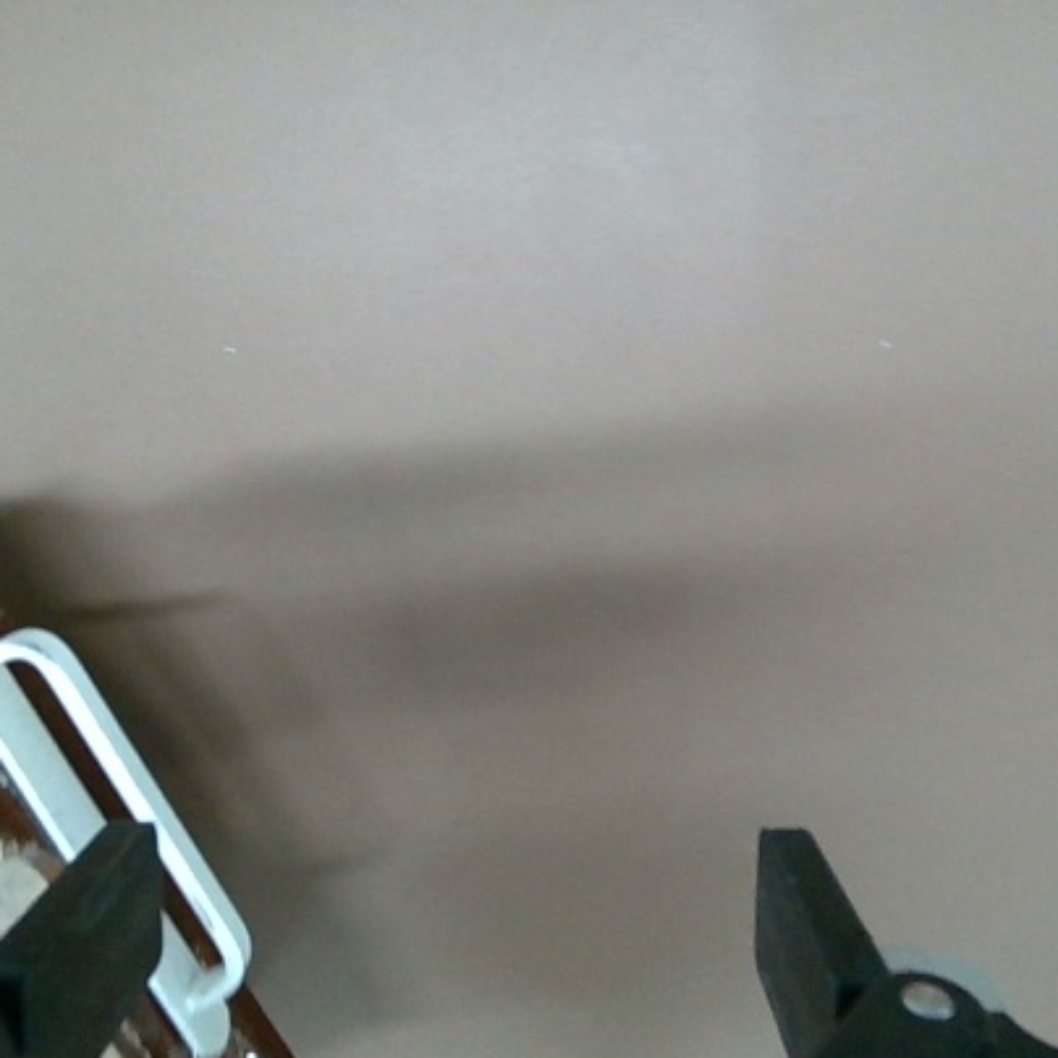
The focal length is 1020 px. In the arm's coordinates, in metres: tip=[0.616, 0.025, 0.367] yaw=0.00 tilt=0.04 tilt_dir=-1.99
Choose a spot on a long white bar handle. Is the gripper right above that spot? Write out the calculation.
Long white bar handle: pixel (195, 991)
Where the gripper would land: (510, 423)
Error right in the picture ≈ -0.124 m
Error up in the picture ≈ -0.202 m
Picture right, in the arm's axes = (cos(yaw), sin(yaw)) = (cos(0.00), sin(0.00)) = (1.000, 0.000)
Picture up, in the arm's axes = (-sin(yaw), cos(yaw)) = (0.000, 1.000)
Move = error right * picture right + error up * picture up = -0.124 * (1.000, 0.000) + (-0.202) * (0.000, 1.000) = (-0.124, -0.202) m
Target = tip + move = (0.616, 0.025) + (-0.124, -0.202) = (0.492, -0.177) m
Length of the move = sqrt((-0.124)^2 + (-0.202)^2) = 0.237 m
Lined up (within 0.02 m)? 0.237 >= 0.02, so no
